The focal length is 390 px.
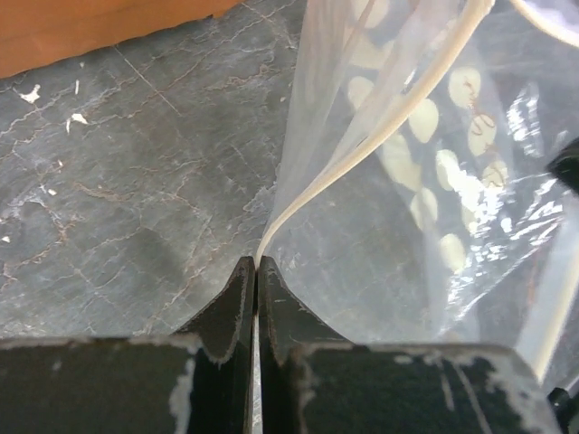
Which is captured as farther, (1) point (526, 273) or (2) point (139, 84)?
(1) point (526, 273)

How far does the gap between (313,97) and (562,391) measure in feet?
1.045

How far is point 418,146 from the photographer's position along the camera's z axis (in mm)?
293

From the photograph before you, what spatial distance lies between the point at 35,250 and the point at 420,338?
0.250 meters

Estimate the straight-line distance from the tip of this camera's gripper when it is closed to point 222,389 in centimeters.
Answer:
10.2

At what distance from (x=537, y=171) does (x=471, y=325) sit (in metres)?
0.146

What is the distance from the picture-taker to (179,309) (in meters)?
0.215

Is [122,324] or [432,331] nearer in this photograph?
[122,324]

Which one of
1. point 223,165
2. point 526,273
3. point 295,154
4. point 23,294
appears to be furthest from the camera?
point 526,273

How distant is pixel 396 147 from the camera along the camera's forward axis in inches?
11.23

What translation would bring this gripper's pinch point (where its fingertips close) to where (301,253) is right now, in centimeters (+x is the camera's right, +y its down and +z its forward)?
(2.0, 0.4, 10.1)

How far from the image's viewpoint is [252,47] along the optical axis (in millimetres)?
249

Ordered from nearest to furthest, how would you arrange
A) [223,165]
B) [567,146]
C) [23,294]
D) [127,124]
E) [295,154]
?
1. [567,146]
2. [23,294]
3. [127,124]
4. [223,165]
5. [295,154]

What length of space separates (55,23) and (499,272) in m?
0.339

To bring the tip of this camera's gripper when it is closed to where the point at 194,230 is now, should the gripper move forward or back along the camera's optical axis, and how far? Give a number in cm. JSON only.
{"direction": "forward", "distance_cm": 7.4}

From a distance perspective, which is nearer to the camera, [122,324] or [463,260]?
[122,324]

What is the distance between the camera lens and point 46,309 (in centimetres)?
18.8

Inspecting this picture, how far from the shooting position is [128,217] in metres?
0.208

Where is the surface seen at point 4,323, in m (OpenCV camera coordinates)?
(-0.139, 0.052, 0.180)

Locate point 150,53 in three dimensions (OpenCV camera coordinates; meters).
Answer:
(-0.081, -0.095, 0.221)

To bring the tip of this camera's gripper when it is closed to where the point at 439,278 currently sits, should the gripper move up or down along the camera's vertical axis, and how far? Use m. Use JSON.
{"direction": "down", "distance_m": 0.027}

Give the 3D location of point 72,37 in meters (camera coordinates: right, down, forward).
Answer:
(-0.093, -0.077, 0.161)

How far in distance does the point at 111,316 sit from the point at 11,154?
0.097 metres

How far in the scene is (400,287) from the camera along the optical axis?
0.279m

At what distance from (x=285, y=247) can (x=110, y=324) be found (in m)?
0.109

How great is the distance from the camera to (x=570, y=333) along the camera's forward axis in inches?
13.76

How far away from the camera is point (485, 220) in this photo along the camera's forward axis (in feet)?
1.054
